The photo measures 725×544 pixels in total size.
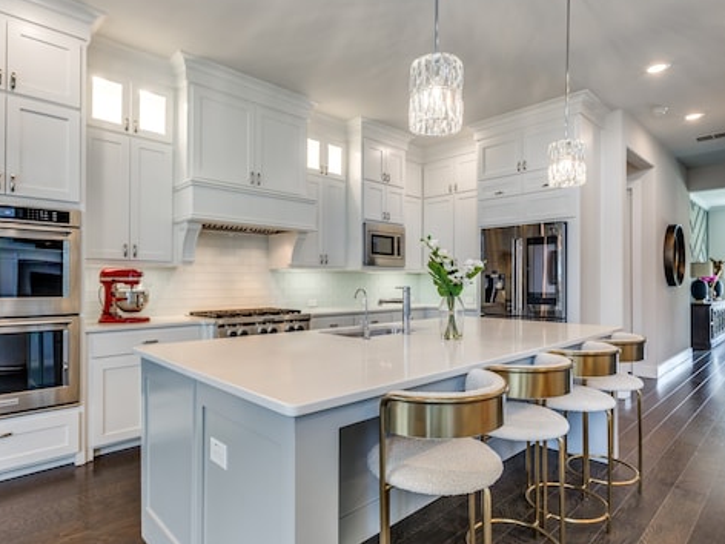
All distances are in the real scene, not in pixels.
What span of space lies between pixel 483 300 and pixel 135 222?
11.1 feet

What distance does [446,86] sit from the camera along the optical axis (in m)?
2.08

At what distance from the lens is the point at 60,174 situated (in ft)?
9.65

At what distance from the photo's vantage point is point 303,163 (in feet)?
14.3

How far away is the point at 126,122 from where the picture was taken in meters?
3.49

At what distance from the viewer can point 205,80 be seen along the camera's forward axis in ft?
12.1

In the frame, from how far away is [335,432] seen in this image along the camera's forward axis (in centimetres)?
129

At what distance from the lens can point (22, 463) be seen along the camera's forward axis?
2.74 metres

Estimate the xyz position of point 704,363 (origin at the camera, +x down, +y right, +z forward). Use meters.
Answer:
(1.31, 4.89, 6.13)

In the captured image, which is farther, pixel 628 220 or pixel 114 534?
pixel 628 220

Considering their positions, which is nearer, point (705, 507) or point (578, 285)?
point (705, 507)

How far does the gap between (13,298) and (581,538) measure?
3.37 m

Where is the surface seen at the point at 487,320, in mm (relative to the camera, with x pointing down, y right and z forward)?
(383, 989, 3450)

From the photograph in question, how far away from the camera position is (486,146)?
4.88 meters

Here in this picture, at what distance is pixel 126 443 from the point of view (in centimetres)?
320

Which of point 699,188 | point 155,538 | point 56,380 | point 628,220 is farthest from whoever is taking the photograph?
point 699,188

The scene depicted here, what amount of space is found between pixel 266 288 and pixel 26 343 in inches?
83.4

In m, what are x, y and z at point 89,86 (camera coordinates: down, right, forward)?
(-1.36, -2.00, 3.38)

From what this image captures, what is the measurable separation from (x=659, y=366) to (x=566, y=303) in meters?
2.14

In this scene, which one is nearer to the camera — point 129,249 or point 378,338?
point 378,338

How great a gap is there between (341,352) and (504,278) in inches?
121

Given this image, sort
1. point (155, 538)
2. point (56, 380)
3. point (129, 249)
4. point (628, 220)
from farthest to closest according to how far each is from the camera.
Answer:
point (628, 220) > point (129, 249) > point (56, 380) > point (155, 538)

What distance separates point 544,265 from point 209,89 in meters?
3.37
